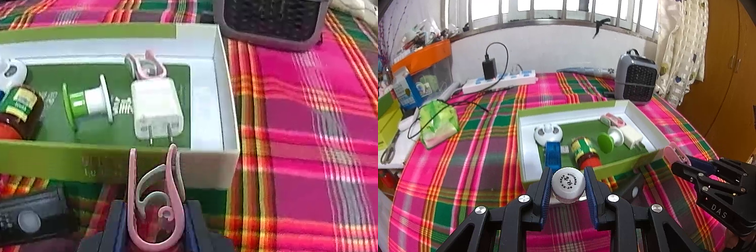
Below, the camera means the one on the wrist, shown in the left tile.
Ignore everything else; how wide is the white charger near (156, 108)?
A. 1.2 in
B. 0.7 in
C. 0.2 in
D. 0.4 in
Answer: A
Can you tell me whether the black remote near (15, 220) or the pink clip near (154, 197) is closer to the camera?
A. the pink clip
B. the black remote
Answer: A
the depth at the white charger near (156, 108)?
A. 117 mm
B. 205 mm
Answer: B
